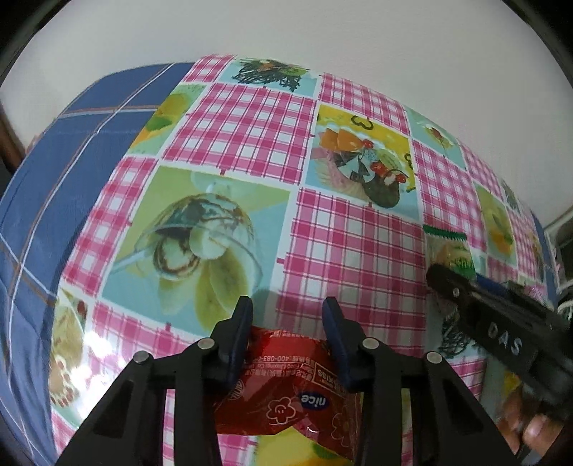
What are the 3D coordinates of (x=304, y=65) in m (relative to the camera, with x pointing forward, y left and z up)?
(0.232, -0.026, 0.254)

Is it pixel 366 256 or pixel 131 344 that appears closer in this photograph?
pixel 131 344

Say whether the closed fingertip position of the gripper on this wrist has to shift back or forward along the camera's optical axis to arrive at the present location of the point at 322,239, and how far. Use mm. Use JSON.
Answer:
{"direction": "forward", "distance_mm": 26}

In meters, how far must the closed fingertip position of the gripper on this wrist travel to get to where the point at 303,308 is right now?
0.014

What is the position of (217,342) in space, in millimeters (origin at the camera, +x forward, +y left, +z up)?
(79, 27, -38)

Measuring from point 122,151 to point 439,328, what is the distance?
0.338m

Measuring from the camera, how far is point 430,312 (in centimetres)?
15.0

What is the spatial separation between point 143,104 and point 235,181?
194 mm

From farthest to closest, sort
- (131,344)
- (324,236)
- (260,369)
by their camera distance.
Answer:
1. (324,236)
2. (131,344)
3. (260,369)

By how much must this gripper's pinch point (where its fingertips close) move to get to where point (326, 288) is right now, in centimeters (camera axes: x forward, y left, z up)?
(1.3, -2.8, 0.6)

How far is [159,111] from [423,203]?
0.297 meters

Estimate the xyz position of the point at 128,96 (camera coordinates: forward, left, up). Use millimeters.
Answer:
(199, 225, 215)

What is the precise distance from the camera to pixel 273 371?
80 millimetres

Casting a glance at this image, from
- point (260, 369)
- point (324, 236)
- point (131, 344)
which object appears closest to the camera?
point (260, 369)

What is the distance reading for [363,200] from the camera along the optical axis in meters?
0.175

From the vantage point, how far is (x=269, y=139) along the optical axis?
180mm

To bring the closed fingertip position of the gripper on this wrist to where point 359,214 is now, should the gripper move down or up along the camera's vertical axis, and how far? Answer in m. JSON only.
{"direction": "up", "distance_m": 0.060}

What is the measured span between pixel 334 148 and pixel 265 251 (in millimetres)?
120

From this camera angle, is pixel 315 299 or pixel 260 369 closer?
pixel 260 369

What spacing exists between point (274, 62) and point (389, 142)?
187 mm

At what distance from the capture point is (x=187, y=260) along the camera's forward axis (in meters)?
0.134

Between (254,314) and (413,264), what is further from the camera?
(413,264)

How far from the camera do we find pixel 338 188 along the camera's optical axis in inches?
6.87

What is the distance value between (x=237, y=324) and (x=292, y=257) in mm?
69

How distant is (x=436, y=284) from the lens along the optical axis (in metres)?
0.131

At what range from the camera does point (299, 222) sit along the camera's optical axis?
0.520 ft

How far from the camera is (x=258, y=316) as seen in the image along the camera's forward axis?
0.424 feet
